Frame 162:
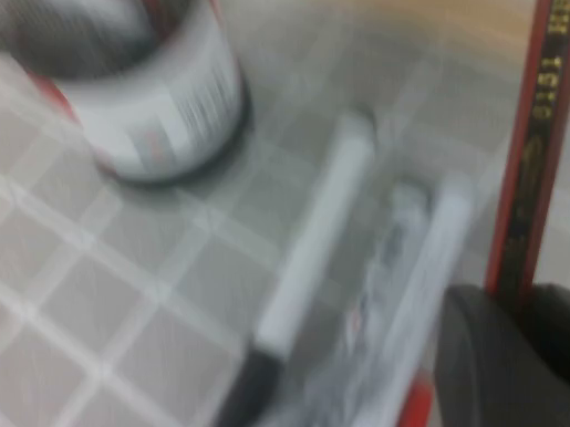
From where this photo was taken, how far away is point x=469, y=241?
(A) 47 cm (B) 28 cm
(B)
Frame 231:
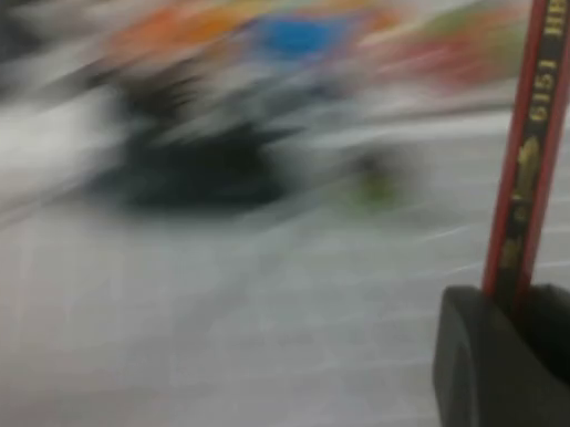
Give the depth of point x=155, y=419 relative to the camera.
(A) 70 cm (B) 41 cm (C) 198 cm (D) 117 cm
(B)
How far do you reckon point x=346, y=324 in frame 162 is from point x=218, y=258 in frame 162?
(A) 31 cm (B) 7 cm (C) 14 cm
(B)
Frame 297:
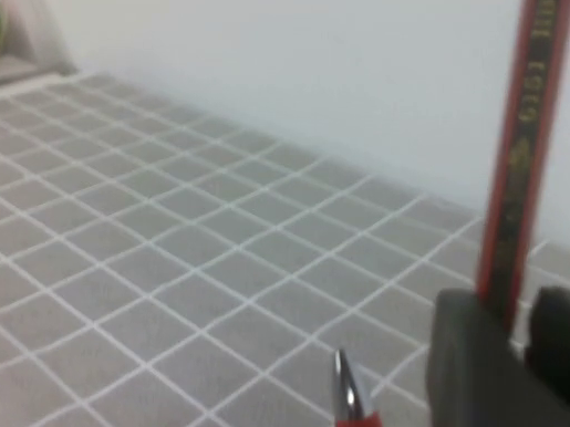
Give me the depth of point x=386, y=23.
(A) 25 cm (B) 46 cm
(B)
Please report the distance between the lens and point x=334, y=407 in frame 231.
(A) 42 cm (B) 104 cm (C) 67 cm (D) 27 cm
(A)
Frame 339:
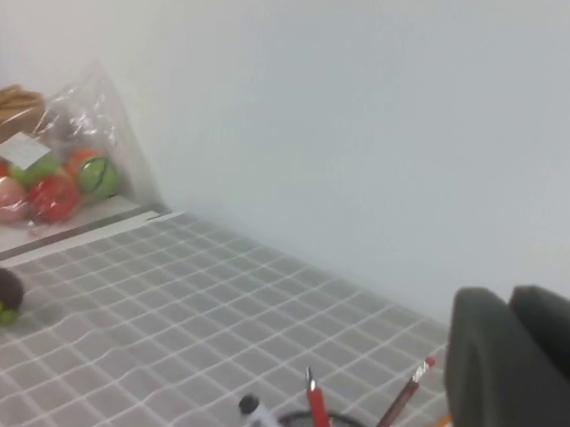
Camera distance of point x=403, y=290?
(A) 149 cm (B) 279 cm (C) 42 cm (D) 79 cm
(D)
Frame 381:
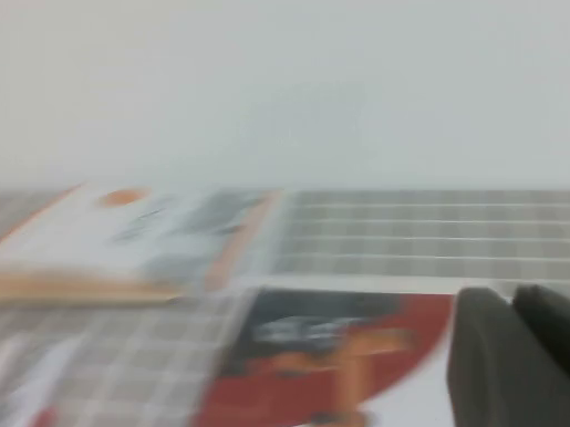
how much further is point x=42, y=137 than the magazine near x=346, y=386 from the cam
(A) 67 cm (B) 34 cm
(B)
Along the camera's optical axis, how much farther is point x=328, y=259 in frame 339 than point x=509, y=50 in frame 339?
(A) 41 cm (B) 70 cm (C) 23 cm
(C)
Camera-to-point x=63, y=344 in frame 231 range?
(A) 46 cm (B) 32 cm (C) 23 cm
(A)
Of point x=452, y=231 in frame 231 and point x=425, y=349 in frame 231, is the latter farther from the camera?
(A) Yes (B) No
(B)
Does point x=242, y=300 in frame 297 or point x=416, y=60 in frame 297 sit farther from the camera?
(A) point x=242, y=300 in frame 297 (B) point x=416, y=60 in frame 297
(B)
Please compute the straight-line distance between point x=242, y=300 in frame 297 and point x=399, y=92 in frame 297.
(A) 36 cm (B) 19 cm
(B)
